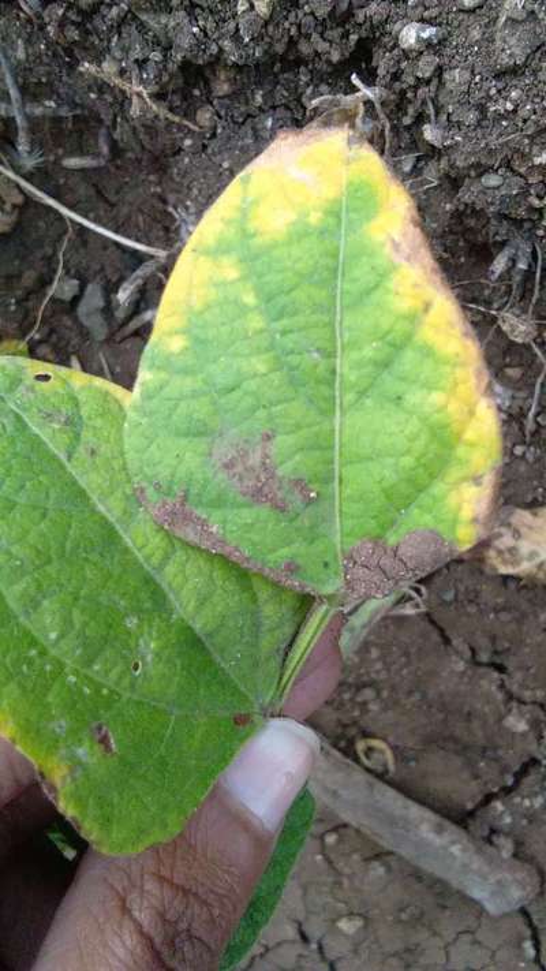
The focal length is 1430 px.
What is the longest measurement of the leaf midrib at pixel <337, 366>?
6.7 cm.
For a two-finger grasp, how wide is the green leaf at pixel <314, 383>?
7.0 cm.
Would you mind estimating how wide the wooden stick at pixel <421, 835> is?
1.3 cm.
